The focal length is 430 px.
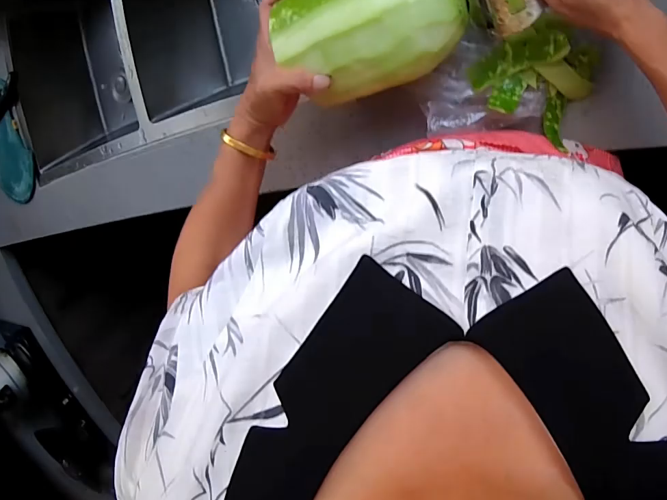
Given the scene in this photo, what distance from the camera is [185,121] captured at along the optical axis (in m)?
0.549

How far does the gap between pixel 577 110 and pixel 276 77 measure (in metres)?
0.292

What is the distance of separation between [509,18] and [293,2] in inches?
7.15

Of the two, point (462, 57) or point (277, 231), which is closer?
point (277, 231)

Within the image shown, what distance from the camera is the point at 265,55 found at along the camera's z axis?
0.338m

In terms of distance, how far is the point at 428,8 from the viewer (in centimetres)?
27.9

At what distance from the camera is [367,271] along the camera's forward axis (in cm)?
20.5

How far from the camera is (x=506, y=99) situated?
35.2 centimetres

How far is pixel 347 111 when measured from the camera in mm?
447

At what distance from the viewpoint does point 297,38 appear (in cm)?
31.4

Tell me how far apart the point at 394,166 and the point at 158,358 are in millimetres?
195

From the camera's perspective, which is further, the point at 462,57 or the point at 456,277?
the point at 462,57

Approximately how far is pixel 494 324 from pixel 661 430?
9.2 cm

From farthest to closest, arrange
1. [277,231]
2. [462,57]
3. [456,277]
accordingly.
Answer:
1. [462,57]
2. [277,231]
3. [456,277]

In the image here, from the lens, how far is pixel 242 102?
1.207ft

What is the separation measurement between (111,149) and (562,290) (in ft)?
2.178

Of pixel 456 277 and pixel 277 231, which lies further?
pixel 277 231

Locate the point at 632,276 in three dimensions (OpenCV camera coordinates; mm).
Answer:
(135, 14, 159)

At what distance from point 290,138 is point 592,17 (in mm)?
354

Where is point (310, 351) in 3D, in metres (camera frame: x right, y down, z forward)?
(-0.011, 0.046, 0.190)

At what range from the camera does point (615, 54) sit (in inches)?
11.94

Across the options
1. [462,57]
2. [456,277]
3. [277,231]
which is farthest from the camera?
[462,57]

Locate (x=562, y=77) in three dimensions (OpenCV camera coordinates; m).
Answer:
(0.209, -0.163, 0.330)
